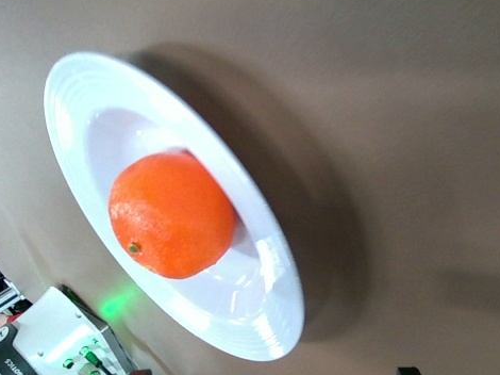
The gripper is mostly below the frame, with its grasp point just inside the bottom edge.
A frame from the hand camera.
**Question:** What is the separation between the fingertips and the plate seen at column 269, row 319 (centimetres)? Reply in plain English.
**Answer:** The gap from the gripper tips to the plate seen at column 269, row 319 is around 9.1 centimetres.

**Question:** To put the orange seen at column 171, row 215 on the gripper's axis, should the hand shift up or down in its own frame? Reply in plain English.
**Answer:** To aim directly at the orange seen at column 171, row 215, the end effector must shift, in its own frame, up.

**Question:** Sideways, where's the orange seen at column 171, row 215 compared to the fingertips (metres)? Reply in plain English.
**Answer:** The left/right gap between the gripper fingers and the orange seen at column 171, row 215 measures 0.057 metres left.

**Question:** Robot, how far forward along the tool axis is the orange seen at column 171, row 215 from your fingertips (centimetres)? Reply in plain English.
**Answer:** Moving straight along its axis, the tool tip reaches the level of the orange seen at column 171, row 215 after 5.7 centimetres.

